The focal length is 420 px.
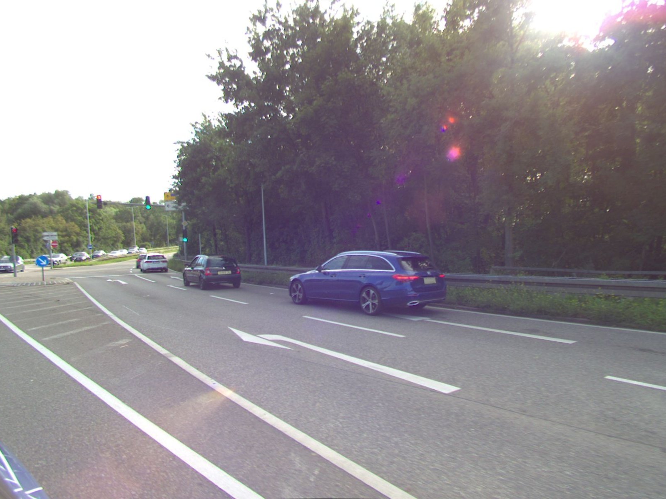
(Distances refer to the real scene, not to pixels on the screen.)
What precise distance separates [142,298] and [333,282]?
7.71 m

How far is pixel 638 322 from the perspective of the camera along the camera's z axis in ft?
24.8

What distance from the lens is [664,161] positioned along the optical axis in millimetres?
10990

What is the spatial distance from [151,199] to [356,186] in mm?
23364

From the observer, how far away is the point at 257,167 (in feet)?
68.5

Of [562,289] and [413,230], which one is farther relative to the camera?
[413,230]

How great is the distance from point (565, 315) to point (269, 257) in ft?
70.2

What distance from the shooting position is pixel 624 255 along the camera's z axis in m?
14.1

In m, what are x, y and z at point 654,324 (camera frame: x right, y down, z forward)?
(5.63, 1.27, 7.35)

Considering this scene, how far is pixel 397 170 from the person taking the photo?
14733mm

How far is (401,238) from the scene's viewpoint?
20047 millimetres

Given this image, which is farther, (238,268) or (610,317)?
(238,268)

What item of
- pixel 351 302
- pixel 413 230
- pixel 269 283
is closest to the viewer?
pixel 351 302

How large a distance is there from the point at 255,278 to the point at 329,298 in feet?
33.6

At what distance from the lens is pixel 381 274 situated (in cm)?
923

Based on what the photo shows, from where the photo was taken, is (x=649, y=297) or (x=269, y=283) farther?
(x=269, y=283)

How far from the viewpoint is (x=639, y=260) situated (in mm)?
12888

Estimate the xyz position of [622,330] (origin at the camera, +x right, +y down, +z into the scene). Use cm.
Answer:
(515, 140, 744)

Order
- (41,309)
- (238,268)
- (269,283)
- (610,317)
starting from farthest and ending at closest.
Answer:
(269,283) → (238,268) → (41,309) → (610,317)

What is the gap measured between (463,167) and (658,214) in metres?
7.94

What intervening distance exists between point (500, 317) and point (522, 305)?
2.14 feet

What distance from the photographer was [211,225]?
131 ft

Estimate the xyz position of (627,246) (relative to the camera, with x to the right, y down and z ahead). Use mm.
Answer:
(9641, -104, 13701)
